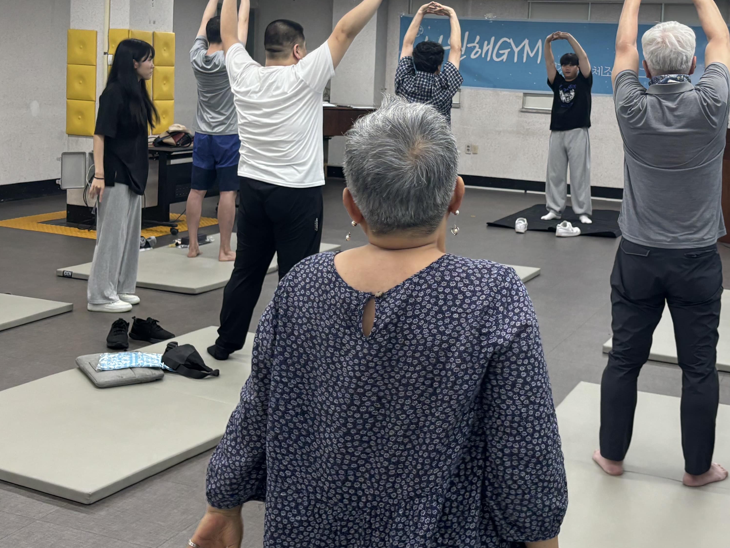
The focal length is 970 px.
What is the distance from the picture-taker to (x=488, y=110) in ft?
42.1

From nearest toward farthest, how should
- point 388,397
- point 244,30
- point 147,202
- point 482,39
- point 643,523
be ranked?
point 388,397
point 643,523
point 244,30
point 147,202
point 482,39

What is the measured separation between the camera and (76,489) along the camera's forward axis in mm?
3357

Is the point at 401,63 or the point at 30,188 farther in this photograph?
the point at 30,188

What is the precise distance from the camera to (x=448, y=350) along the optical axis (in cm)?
136

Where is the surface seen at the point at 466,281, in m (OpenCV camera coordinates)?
(0.14, 0.01, 1.38)

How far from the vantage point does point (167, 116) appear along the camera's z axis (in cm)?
919

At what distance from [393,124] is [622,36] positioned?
5.81 ft

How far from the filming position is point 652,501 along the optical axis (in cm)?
333

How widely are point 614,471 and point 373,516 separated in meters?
2.28

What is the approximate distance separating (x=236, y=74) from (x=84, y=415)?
151 cm

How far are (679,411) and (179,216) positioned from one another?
20.9 ft

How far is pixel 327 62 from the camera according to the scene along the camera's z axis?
13.0 ft

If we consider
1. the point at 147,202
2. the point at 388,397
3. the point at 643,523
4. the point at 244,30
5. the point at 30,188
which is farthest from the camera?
the point at 30,188

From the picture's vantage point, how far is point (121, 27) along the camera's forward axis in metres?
8.70

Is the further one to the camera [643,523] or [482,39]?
[482,39]

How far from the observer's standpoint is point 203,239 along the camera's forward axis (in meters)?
8.24

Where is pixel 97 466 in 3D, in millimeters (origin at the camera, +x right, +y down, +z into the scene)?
(-924, 659, 3543)

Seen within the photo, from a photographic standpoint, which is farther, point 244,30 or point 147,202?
point 147,202

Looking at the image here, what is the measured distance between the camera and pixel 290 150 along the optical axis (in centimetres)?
413

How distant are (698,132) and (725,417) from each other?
174 centimetres

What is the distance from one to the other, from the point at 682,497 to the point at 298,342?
7.67 feet

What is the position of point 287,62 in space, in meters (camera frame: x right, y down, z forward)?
(-0.33, -0.91, 4.17)
